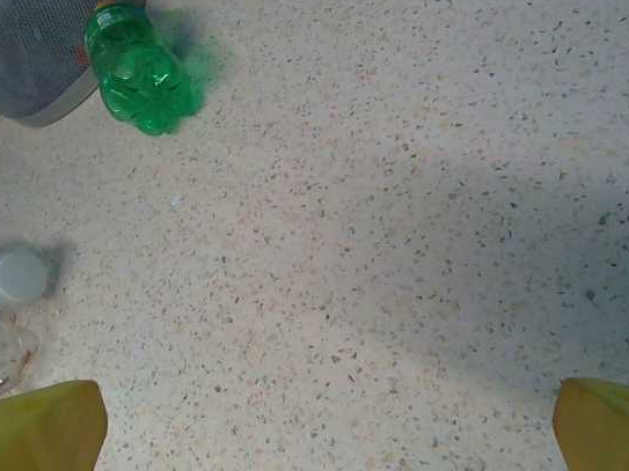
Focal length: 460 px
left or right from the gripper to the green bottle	Left
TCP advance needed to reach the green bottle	25.6 centimeters
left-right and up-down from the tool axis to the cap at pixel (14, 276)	Left 22.0 centimeters / down 9.5 centimeters
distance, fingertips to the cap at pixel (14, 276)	31.4 centimeters
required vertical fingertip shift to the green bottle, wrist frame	Up 2.1 centimeters
